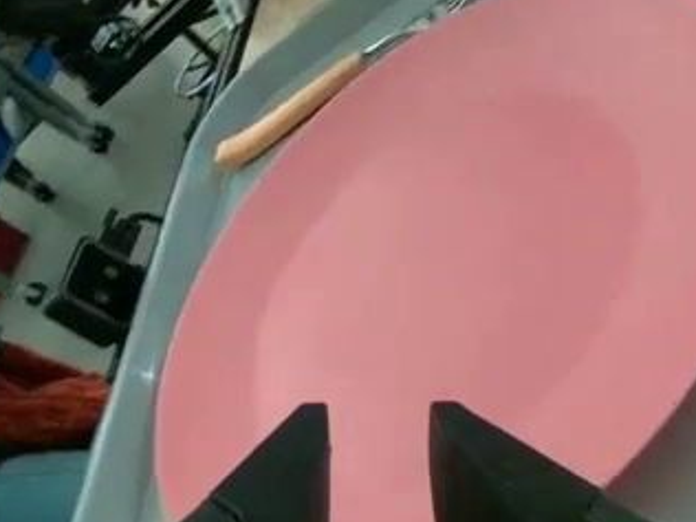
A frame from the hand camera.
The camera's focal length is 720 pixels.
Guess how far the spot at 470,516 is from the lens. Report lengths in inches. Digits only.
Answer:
3.3
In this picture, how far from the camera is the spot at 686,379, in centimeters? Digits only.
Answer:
15.5
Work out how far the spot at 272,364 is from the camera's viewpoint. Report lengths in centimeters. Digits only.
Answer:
28.9
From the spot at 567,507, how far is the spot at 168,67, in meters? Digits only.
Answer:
3.809
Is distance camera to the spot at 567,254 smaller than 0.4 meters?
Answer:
yes
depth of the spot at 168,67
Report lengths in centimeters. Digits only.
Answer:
362.7
